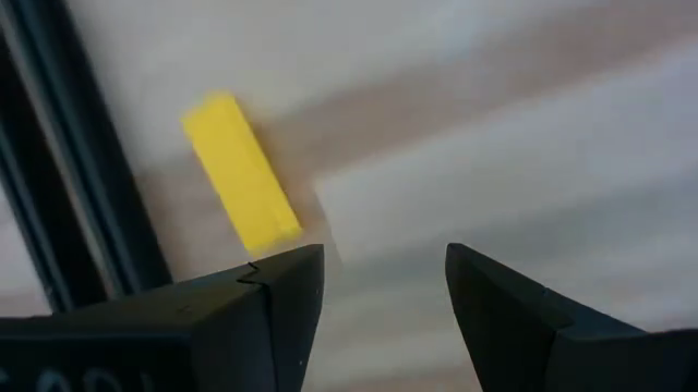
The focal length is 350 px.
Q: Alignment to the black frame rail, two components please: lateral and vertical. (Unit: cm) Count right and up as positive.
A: [-15.1, +0.9]
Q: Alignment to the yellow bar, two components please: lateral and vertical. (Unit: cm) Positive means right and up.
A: [-6.5, +0.1]
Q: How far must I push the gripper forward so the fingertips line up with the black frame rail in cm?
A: 8.9
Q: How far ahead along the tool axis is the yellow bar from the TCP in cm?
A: 6.9
